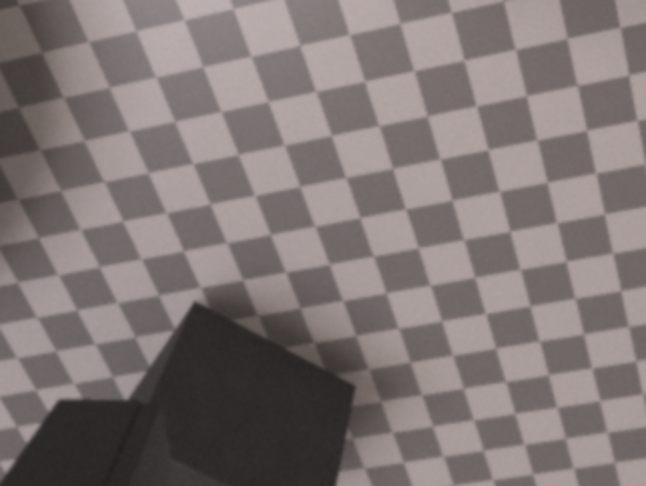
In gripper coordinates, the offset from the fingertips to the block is 52mm left, 85mm down and 77mm forward.
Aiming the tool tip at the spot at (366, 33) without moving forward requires 24mm left and 1mm up.
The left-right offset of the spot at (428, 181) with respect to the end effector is 11mm left.
